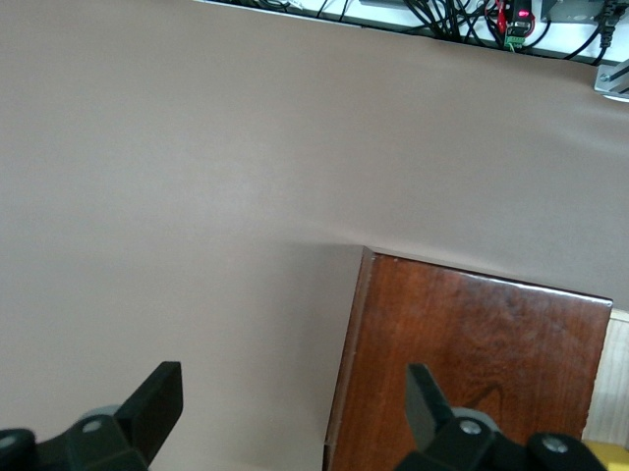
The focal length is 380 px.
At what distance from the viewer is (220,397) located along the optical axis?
0.652m

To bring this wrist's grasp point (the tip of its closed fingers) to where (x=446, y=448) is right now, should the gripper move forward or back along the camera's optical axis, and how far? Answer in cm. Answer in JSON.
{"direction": "back", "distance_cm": 6.8}

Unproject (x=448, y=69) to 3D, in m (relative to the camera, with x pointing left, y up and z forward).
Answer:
(-0.214, 0.278, 0.616)

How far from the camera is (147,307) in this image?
0.658m

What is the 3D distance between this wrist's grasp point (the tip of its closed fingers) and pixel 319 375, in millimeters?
504

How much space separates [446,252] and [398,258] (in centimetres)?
23.7

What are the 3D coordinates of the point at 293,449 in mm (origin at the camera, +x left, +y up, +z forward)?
(41, -359, 645)

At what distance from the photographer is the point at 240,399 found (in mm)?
650

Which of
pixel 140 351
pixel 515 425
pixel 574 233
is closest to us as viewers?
pixel 515 425

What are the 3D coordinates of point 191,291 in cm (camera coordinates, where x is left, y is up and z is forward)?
(21.7, -9.0, 65.3)

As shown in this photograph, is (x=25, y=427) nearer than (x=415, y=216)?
No

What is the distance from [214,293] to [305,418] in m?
0.261

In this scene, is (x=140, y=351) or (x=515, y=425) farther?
(x=140, y=351)

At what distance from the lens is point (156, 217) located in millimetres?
654

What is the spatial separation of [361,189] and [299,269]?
167 mm

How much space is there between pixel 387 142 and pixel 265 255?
0.903 ft

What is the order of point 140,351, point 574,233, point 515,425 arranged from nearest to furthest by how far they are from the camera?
point 515,425 → point 574,233 → point 140,351

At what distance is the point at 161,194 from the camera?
0.653m

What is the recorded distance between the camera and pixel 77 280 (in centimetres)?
66.6

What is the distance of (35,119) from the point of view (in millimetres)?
665

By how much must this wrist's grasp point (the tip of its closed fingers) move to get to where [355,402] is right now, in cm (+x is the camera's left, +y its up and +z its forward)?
(-5.2, -12.0, 25.9)

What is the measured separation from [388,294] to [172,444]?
0.507m

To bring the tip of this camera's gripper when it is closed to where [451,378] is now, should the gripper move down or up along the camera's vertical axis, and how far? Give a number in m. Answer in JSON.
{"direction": "down", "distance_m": 0.089}

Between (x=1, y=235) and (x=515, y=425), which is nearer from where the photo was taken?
(x=515, y=425)

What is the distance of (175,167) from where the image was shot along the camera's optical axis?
650 millimetres

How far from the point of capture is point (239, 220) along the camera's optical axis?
2.114 feet

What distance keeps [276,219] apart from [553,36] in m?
0.534
